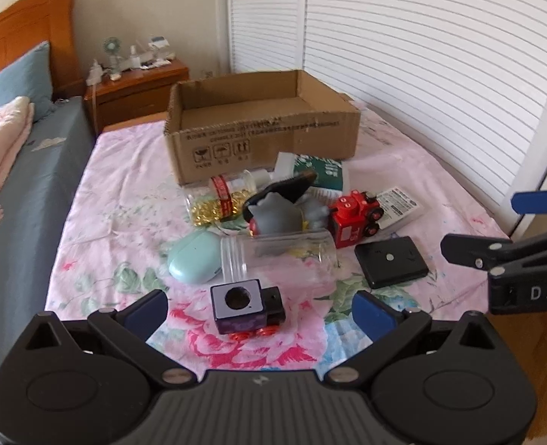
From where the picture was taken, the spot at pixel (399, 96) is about 576 millimetres away.
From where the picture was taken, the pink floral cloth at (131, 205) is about 321 millimetres away.
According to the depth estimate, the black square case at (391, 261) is 255 millimetres from the camera.
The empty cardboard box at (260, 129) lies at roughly 321 millimetres from the camera.
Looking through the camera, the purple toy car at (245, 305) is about 186 millimetres away.
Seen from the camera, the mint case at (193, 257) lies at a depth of 241 millimetres.
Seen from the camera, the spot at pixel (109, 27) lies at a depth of 1001 millimetres.
